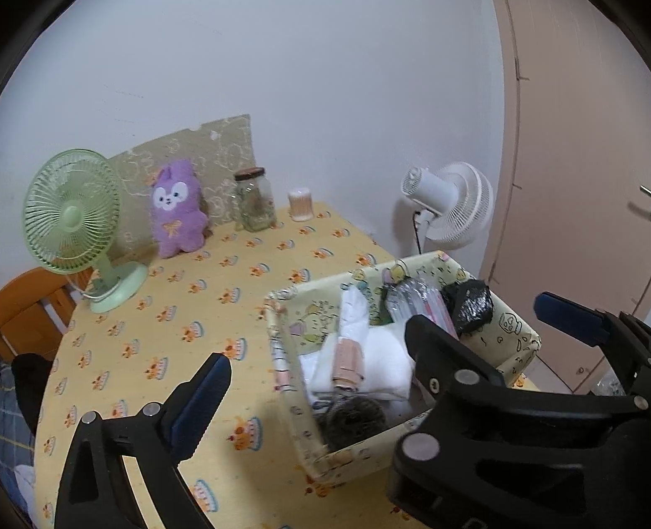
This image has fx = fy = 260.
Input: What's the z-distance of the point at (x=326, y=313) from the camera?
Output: Somewhere near 24.6 centimeters.
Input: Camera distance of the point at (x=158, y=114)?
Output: 45.0 centimeters or so.
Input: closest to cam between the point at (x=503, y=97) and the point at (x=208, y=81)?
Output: The point at (x=208, y=81), by the look of it.
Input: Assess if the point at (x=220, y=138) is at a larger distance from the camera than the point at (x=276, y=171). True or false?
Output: false
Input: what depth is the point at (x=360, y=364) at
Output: Roughly 18.2 centimeters.
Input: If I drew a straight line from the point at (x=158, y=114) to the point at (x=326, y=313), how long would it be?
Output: approx 62.2 centimeters
